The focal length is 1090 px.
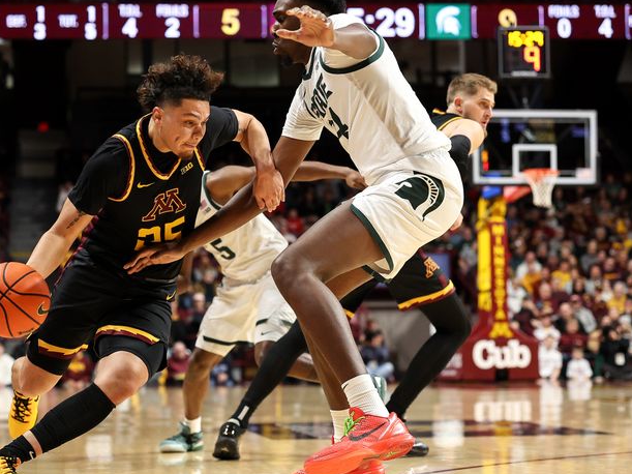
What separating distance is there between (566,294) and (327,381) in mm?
12054

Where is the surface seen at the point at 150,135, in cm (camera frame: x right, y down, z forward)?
(-72, -44, 470)

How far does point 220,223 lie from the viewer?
4778 millimetres

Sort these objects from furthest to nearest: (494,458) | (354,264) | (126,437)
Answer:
(126,437) > (494,458) > (354,264)

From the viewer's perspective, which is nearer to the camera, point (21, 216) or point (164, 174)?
point (164, 174)

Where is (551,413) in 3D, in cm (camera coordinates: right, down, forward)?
(184, 138, 855)

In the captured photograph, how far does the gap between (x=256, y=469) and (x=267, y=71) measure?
19.8 m

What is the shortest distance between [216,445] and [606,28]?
46.0ft

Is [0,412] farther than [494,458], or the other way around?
[0,412]

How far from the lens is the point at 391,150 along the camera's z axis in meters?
4.40

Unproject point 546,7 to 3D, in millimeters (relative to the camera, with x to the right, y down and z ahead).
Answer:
(3704, -3680, 17533)

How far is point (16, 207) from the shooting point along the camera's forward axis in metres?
21.0

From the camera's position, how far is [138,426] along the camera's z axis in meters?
7.69

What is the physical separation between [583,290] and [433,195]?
1243 cm

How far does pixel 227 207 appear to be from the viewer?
480cm

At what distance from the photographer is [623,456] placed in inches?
212

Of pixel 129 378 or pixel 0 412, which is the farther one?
pixel 0 412

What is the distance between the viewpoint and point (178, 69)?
15.2 feet

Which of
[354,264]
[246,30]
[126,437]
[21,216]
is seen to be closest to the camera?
[354,264]

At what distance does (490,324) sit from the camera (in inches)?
558

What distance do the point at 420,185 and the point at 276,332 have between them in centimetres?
257

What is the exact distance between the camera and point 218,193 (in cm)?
608

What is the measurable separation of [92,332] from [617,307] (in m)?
12.4
